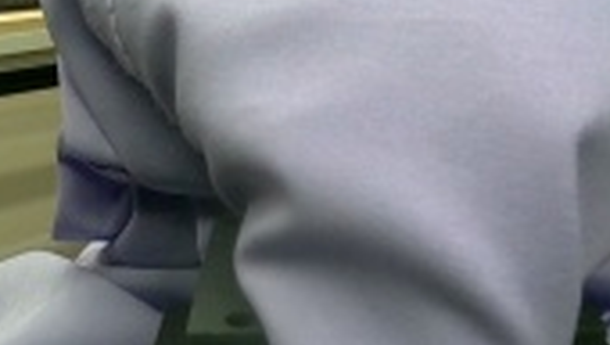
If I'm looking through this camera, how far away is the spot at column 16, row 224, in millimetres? 1712 mm
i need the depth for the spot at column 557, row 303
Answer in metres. 0.074 m
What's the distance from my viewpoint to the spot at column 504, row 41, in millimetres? 79 mm
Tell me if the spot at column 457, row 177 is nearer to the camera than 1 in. no
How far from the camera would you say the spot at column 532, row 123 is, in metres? 0.076 m
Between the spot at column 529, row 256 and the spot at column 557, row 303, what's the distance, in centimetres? 0.5 cm
